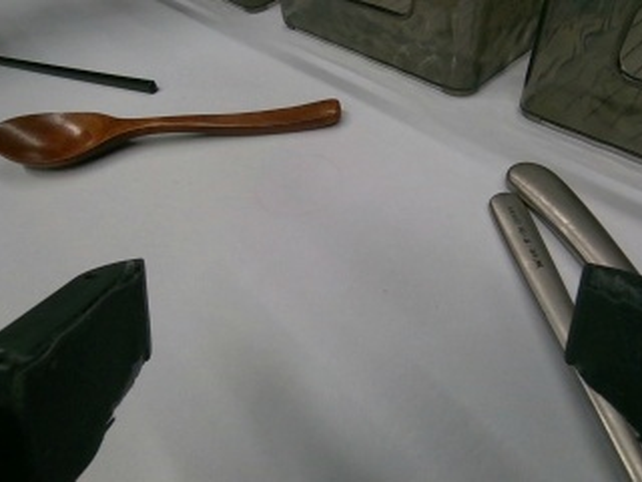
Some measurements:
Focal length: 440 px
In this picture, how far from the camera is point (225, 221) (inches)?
It's about 7.3in away.
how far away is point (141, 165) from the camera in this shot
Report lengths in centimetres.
Point (141, 165) sits about 21.8cm away.
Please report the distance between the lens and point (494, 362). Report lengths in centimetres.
Looks like 13.3cm.
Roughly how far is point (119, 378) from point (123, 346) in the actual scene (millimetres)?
Looks like 5mm.
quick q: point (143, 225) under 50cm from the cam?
Yes
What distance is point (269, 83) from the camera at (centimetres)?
Roughly 25.0cm.
